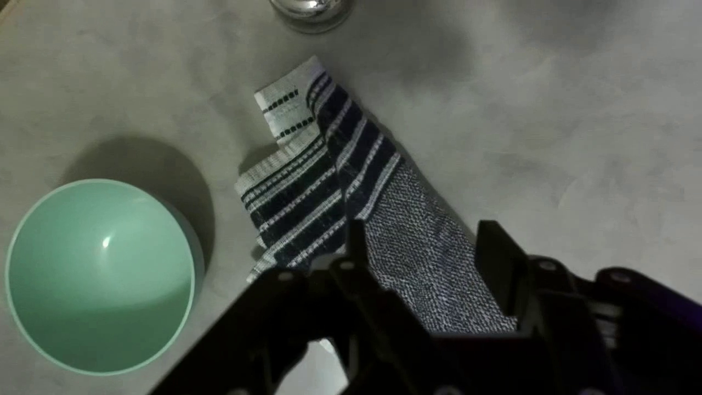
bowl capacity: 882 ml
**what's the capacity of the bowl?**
882 ml

**Distance of the point at (618, 339) relative to the green bowl at (105, 274)?**
The green bowl at (105, 274) and the point at (618, 339) sit about 15.9 inches from each other.

**What's the depth to the green bowl at (105, 274)?**
The distance from the camera to the green bowl at (105, 274) comes out to 14.8 inches.

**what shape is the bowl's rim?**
round, roughly a circle

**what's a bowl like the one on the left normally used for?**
It's normally used for holding or serving food.

**Is the point at (229, 343) nearer to the camera than the point at (524, 28), or the other way round?**
Of the point at (524, 28) and the point at (229, 343), nearest the camera position is the point at (229, 343).

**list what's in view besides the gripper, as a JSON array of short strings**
["bowl", "striped cloth", "shiny metal object", "grey surface"]

